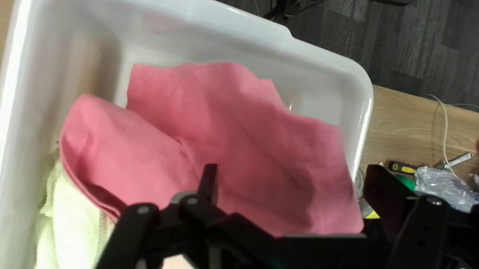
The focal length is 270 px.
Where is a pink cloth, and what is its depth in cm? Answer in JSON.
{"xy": [205, 116], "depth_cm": 20.8}
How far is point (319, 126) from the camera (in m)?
0.138
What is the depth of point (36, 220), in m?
0.210
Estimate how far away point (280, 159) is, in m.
0.150
